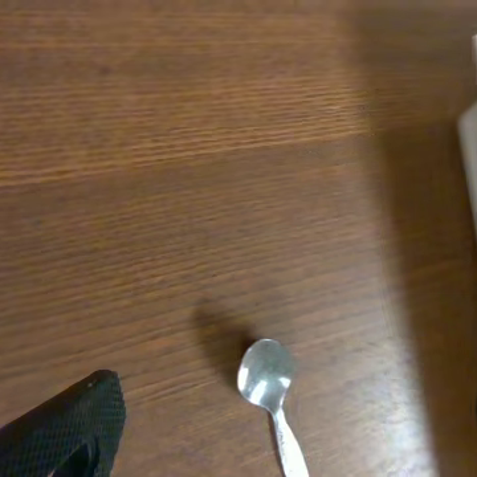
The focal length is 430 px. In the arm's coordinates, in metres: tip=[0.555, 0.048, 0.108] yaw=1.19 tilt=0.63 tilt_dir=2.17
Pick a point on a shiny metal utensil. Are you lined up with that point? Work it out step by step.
Shiny metal utensil: pixel (265, 372)
Spot straight below the gripper: (209, 322)
Gap right in the image ≈ 0.027 m
Gap up in the image ≈ -0.024 m
Image right, in the arm's axes = (cos(yaw), sin(yaw)) = (cos(1.19), sin(1.19)) = (0.372, 0.928)
Image up, in the arm's axes = (-sin(yaw), cos(yaw)) = (-0.928, 0.372)
Move = gap right × image right + gap up × image up = 0.027 × (0.372, 0.928) + (-0.024) × (-0.928, 0.372) = (0.032, 0.016) m
Goal = tip + move = (0.555, 0.048) + (0.032, 0.016) = (0.587, 0.064) m
Length of the move = √(0.032² + 0.016²) = 0.036 m
Lined up (within 0.02 m)? 0.036 ≥ 0.02, so no
